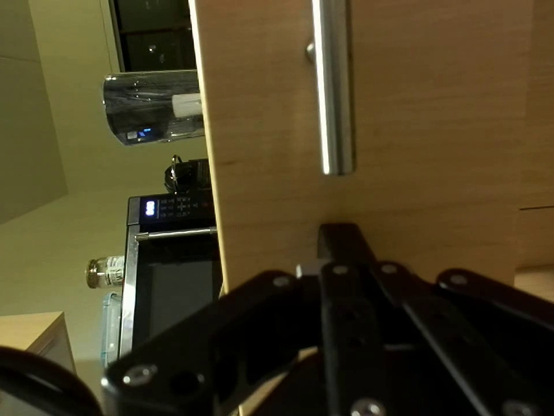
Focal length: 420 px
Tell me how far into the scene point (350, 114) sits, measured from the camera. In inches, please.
5.1 inches
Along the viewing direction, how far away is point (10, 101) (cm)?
423.2 centimeters
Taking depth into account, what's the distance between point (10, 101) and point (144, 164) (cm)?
148.5 centimeters
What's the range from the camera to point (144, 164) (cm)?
501.9 centimeters
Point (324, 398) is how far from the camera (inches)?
3.2 inches
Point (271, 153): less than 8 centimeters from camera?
nope
